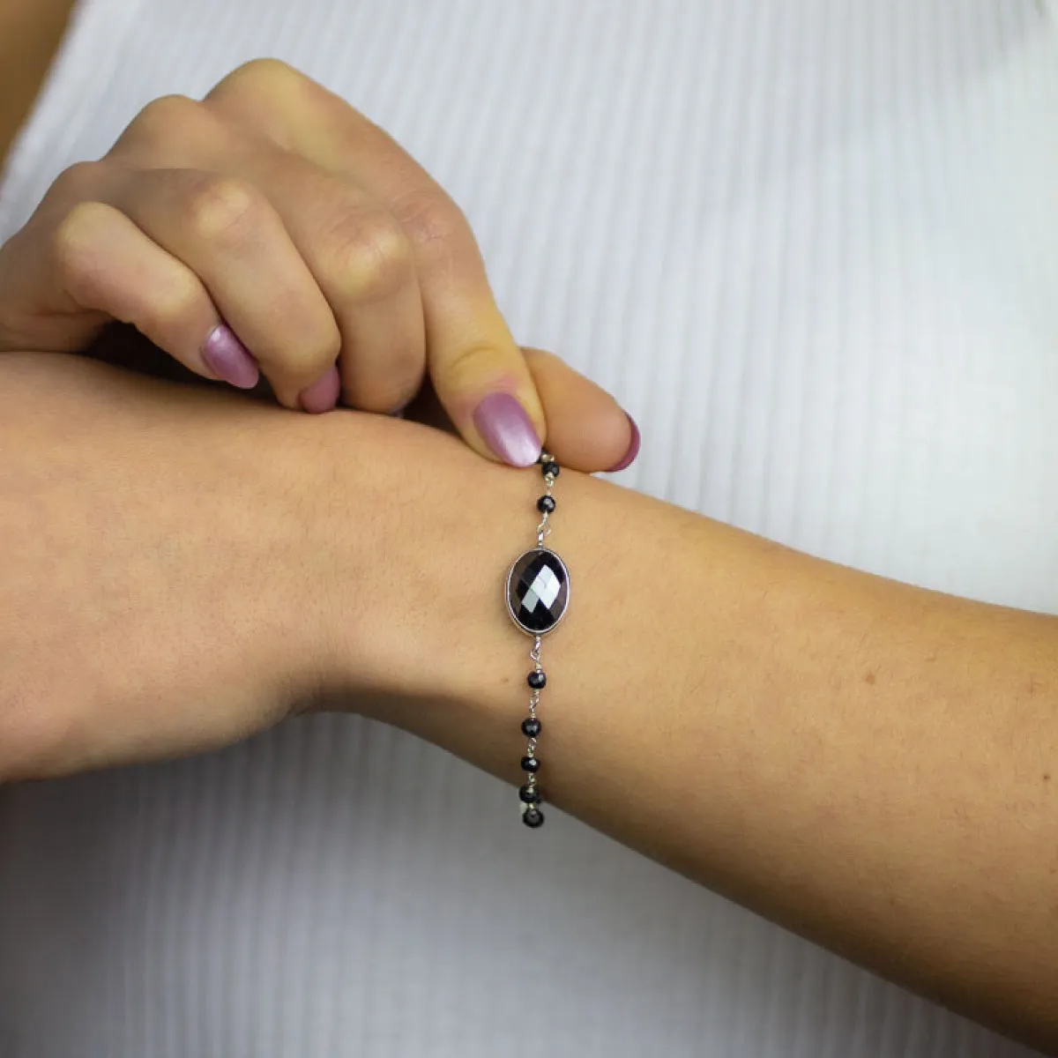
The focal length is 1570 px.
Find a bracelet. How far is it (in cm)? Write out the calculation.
Pixel: (538, 620)
Edges: (528, 823), (544, 451)
Apparent size = sqrt((544 - 528)**2 + (823 - 451)**2) = 372 px
Actual size ~ 5.9 cm
Distance from the camera = focal length * actual size / apparent size = 1570 * 5.9 / 372 = 24.9 cm
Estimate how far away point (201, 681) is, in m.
0.253
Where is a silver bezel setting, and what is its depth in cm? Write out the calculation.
Pixel: (508, 592)
Edges: (533, 638), (541, 547)
Apparent size = sqrt((541 - 533)**2 + (638 - 547)**2) = 91 px
Actual size ~ 1.5 cm
Distance from the camera = focal length * actual size / apparent size = 1570 * 1.5 / 91 = 25.9 cm
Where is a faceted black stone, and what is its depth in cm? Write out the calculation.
Pixel: (538, 591)
Edges: (534, 635), (540, 547)
Apparent size = sqrt((540 - 534)**2 + (635 - 547)**2) = 88 px
Actual size ~ 1.4 cm
Distance from the camera = focal length * actual size / apparent size = 1570 * 1.4 / 88 = 25.0 cm
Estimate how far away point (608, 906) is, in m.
0.275
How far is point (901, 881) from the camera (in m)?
0.229
